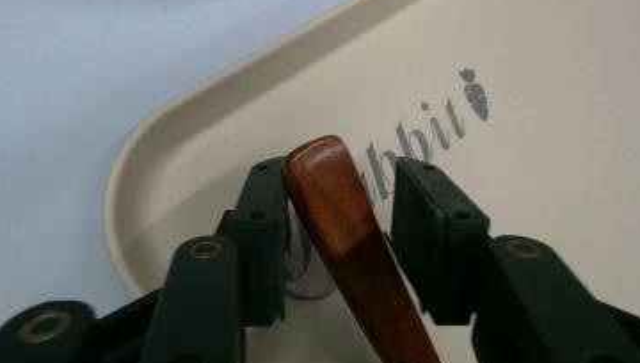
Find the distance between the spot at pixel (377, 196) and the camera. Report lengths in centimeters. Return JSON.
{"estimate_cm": 11.1}
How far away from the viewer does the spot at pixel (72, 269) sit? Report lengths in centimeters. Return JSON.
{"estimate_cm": 9.8}
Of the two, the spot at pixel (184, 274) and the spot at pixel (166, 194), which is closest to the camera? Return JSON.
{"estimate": "spot at pixel (184, 274)"}
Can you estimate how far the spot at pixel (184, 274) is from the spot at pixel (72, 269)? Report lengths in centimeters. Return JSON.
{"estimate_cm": 5.5}
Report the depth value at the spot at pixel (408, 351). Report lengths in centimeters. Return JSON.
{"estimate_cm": 9.0}
